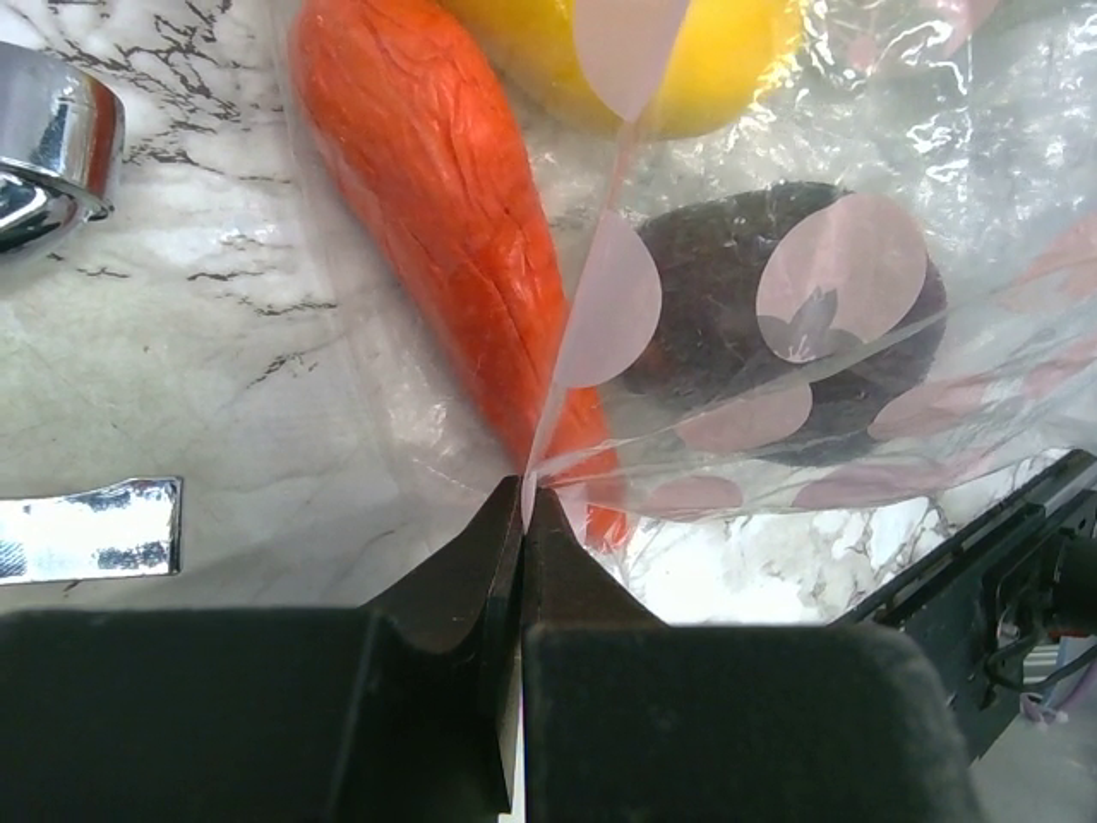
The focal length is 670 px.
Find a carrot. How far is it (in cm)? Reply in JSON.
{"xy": [417, 136], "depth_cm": 12.4}
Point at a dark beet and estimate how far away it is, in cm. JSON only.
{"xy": [710, 295], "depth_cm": 15.5}
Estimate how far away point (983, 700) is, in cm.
40.0
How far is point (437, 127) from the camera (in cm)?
12.4
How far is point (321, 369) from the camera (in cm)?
14.5
